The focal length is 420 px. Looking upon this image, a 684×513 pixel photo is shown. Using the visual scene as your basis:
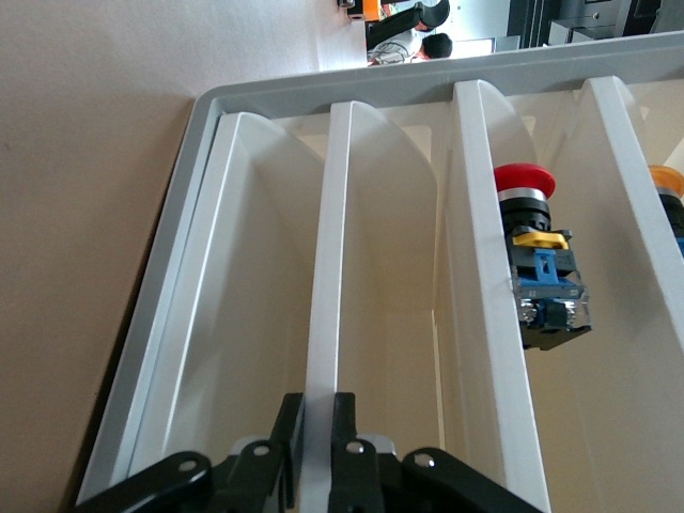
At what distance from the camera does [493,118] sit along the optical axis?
229 millimetres

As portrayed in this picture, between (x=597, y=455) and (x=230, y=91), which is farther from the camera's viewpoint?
(x=230, y=91)

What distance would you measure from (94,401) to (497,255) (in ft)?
0.546

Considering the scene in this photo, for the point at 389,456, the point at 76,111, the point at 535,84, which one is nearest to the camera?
the point at 389,456

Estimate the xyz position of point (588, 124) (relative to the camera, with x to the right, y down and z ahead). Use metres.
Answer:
(0.122, -0.069, 0.206)

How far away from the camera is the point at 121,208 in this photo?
6.90 inches

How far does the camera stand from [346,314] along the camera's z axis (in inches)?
7.10

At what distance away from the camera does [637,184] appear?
174mm

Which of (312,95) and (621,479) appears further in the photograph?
(312,95)

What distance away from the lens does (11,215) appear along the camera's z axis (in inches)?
4.97

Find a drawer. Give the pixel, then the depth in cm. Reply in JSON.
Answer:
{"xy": [324, 267], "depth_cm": 17.6}

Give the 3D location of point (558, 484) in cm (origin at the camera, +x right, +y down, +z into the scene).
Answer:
(11.2, 11.7, 21.5)

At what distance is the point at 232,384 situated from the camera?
0.220m

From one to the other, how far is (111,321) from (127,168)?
0.217 ft

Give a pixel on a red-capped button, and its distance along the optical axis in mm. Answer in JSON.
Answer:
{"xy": [534, 257], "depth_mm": 166}

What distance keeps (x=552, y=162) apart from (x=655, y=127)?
5.8 centimetres

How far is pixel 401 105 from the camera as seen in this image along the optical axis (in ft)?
0.759

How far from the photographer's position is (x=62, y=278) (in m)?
0.145

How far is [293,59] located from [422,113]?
0.271 metres
